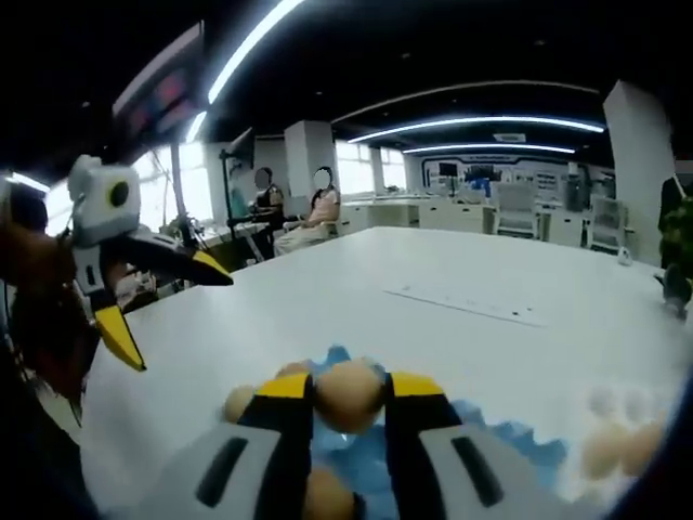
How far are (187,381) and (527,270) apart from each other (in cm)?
63.8

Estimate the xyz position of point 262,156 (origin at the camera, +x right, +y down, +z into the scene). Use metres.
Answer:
(-1.803, -2.313, 4.065)

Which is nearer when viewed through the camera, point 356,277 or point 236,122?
point 356,277

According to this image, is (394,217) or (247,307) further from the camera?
(394,217)

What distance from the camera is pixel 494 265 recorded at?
0.45 metres

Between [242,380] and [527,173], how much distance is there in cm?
718.1

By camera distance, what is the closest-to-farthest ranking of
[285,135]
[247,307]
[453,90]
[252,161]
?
[247,307], [252,161], [453,90], [285,135]

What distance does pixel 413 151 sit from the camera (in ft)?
18.07

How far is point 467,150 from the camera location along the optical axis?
5.05 meters

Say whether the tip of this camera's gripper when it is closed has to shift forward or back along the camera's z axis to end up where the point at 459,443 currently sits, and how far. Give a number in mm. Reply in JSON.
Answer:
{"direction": "back", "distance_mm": 83}

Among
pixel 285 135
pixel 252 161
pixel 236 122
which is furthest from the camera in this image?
pixel 285 135

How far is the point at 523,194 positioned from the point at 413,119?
3.37m

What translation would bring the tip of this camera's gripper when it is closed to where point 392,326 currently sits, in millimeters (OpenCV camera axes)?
(46, 22, 164)

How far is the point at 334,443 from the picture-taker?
12.1 centimetres

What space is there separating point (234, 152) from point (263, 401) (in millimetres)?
1937

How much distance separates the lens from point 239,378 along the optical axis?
212mm

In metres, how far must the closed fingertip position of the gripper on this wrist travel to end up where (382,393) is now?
0.03

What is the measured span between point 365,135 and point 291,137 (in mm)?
2002

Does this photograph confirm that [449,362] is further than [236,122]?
No

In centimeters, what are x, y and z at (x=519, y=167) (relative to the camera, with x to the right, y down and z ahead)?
(475.7, -282.5, 458.9)

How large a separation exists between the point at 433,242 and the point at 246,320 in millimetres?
600

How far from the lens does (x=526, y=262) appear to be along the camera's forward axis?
439 millimetres

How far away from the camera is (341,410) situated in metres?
0.09

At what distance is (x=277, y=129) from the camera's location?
392.4cm

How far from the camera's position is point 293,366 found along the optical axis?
16.7cm

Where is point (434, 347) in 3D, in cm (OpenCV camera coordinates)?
(9.8, 9.1, 23.7)

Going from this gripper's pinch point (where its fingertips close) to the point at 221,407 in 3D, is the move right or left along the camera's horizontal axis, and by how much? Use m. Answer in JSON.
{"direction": "left", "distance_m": 0.139}
